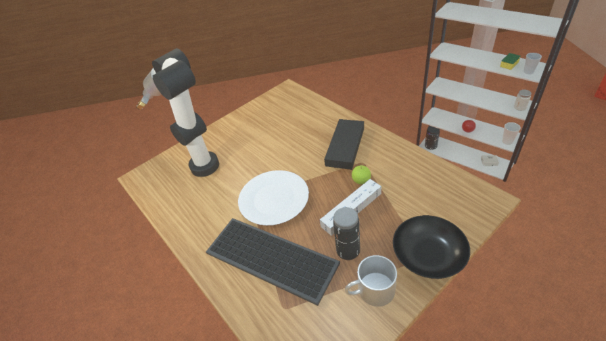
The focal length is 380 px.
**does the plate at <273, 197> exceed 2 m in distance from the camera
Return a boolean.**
False

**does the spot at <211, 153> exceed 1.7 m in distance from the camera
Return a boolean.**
False

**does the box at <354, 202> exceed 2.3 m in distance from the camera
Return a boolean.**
False

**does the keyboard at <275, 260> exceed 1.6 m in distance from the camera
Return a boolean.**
False

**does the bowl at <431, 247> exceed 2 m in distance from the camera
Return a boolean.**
False

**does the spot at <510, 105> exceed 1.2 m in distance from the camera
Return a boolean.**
True

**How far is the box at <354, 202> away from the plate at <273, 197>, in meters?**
0.259 m.

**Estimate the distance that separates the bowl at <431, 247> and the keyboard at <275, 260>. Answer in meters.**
0.416 m.

